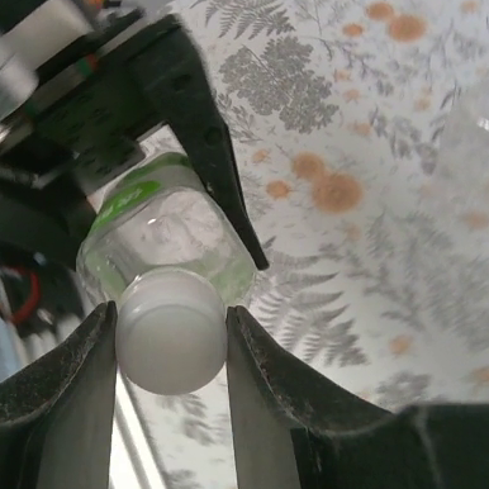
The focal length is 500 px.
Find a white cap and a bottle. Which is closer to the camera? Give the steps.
White cap: pixel (170, 328), depth ≈ 13.4 cm
Bottle: pixel (161, 252), depth ≈ 17.2 cm
Depths: 13.4 < 17.2
Closer: white cap
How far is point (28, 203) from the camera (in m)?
0.184
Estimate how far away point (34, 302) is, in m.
0.495
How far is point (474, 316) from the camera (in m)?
0.399
